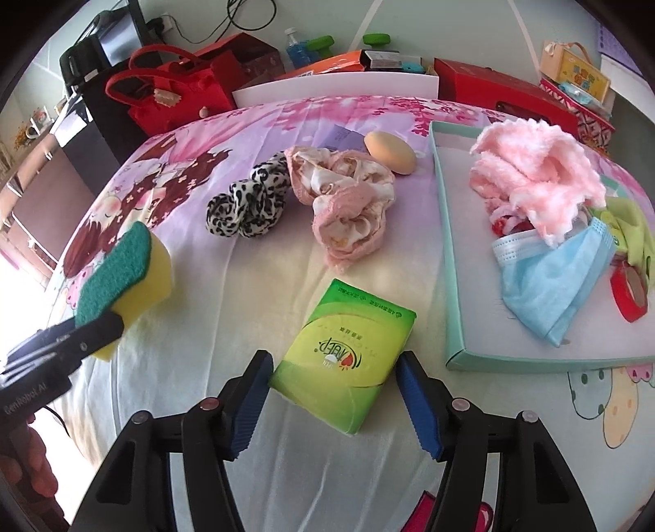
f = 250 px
Please tell me whether the white board seen at (336, 86) or the crumpled pink cloth seen at (348, 205) is farther from the camera.
Answer:
the white board
Compute the depth of the green tissue pack seen at (344, 352) in camera coordinates. In millimeters, please. A rough figure will do.
Answer:
roughly 106 mm
how far apart the crumpled pink cloth seen at (348, 205) and the white board seen at (336, 86)
In millimeters, please. A rough figure will do.
Answer:
roughly 377 mm
Which is closer: the leopard-print scrunchie seen at (246, 205), the teal tray seen at (450, 254)?
Answer:
the teal tray
Check whether the distance from the camera to the surface at (125, 281) is below 300 mm.
Answer:
yes
The surface at (482, 304) closer than 180 mm to the lens?
Answer:
yes
